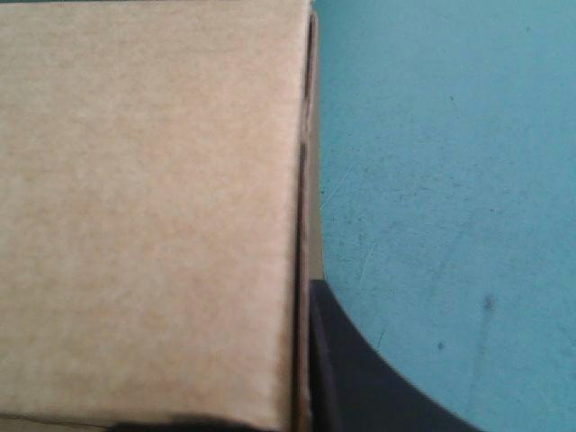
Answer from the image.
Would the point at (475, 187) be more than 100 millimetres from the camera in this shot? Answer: yes
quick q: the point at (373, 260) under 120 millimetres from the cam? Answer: no
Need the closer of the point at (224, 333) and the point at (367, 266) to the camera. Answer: point at (224, 333)
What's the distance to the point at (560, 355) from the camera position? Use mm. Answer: 243
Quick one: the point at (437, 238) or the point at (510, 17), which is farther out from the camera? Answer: point at (510, 17)
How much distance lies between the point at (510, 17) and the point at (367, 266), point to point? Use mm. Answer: 233
